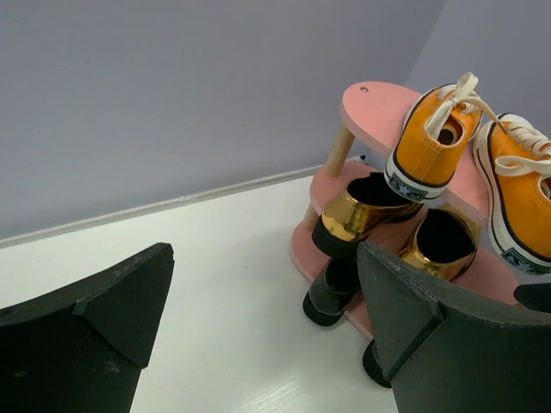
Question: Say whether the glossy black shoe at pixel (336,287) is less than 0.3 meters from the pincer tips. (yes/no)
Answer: No

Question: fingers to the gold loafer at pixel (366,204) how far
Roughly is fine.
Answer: roughly 0.30 meters

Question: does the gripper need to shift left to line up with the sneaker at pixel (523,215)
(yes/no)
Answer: No

